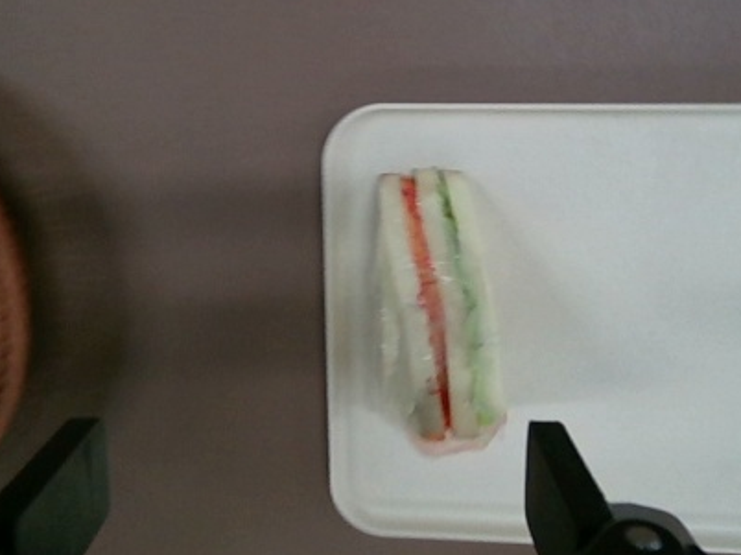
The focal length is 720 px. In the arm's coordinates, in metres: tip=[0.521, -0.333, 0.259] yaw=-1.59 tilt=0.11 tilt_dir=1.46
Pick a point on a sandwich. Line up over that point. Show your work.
Sandwich: at (435, 310)
Spot straight below the gripper: (393, 234)
Offset right in the image ≈ 0.023 m
Offset up in the image ≈ -0.035 m
Image right, in the arm's axes = (cos(yaw), sin(yaw)) = (cos(-1.59), sin(-1.59)) = (-0.019, -1.000)
Image up, in the arm's axes = (-sin(yaw), cos(yaw)) = (1.000, -0.019)
Move = offset right × image right + offset up × image up = 0.023 × (-0.019, -1.000) + (-0.035) × (1.000, -0.019) = (-0.035, -0.022) m
New position = tip + move = (0.521, -0.333) + (-0.035, -0.022) = (0.486, -0.355) m
Distance to move = √((-0.035)² + (-0.022)²) = 0.041 m
Lined up before the move (within 0.02 m)? 0.041 ≥ 0.02, so no
